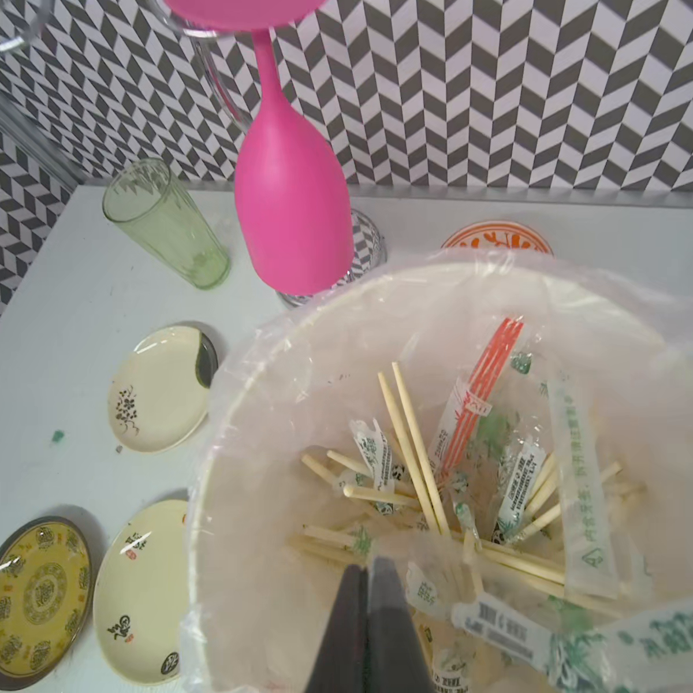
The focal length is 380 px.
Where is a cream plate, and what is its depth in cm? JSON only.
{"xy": [160, 383], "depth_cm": 48.7}
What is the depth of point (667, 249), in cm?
40.9
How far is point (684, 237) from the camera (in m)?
0.410
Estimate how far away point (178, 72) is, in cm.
46.4
